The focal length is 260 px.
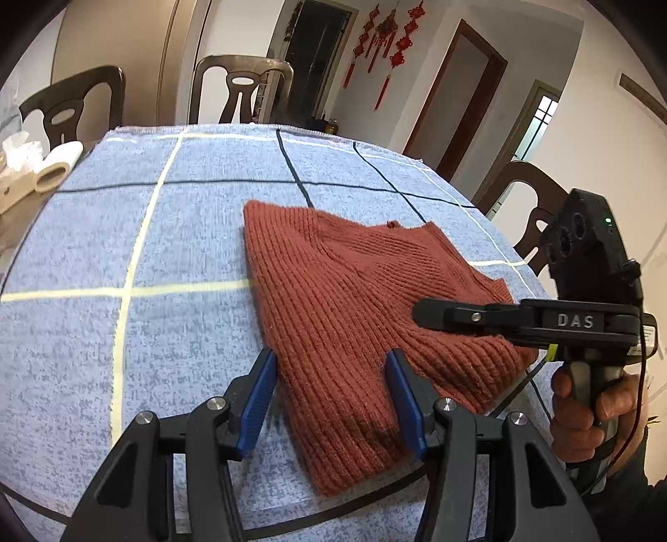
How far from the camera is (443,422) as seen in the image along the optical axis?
6.8 cm

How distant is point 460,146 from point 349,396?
313.5 centimetres

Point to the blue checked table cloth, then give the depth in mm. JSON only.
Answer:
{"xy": [125, 232], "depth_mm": 167}

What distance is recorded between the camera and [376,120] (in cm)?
213.4

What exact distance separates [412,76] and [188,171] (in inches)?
92.67

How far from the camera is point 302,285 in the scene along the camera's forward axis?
0.446ft

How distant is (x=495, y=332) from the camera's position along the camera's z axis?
11.8cm

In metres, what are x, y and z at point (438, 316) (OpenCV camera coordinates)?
(0.064, 0.017, 0.141)

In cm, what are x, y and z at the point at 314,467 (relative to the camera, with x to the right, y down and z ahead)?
(-0.7, 7.7, 9.0)

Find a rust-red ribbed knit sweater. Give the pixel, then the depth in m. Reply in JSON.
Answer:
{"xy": [346, 300], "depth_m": 0.134}

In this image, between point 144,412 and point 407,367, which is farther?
point 407,367

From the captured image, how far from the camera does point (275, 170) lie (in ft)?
0.996

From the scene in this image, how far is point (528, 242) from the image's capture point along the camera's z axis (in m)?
0.481

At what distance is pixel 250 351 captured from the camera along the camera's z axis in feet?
0.469

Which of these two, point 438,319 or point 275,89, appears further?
point 275,89

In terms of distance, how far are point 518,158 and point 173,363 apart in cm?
303.2

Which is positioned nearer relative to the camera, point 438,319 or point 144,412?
point 144,412

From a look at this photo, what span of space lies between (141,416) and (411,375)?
0.331 ft

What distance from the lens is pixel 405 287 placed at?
16.4 cm
